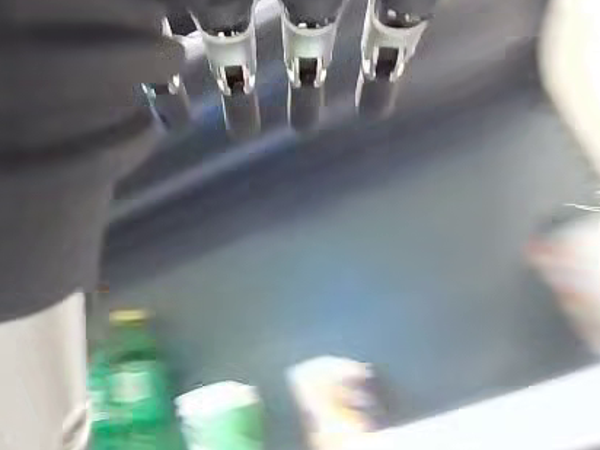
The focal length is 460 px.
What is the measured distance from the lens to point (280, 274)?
1.980 feet

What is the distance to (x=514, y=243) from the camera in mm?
543

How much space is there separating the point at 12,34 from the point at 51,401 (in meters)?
0.05

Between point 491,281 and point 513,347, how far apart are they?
0.07 m

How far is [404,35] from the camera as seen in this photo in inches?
5.09

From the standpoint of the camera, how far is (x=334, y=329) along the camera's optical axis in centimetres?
57.2

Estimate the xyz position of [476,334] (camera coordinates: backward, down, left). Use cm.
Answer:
(-53.3, 12.1, -19.5)

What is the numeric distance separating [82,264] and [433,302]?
530 mm

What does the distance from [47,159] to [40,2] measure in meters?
0.02

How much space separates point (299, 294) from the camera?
591 mm

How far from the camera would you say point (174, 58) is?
0.215ft

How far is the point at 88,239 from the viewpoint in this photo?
62mm

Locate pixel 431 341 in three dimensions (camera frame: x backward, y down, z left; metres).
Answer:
(-0.543, 0.132, -0.149)

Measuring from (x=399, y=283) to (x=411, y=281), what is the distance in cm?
1.4

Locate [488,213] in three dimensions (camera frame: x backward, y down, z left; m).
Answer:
(-0.558, -0.014, -0.221)

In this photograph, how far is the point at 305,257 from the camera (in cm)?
60.2

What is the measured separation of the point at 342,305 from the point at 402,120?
0.25 meters

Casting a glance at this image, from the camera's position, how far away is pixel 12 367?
0.06 m
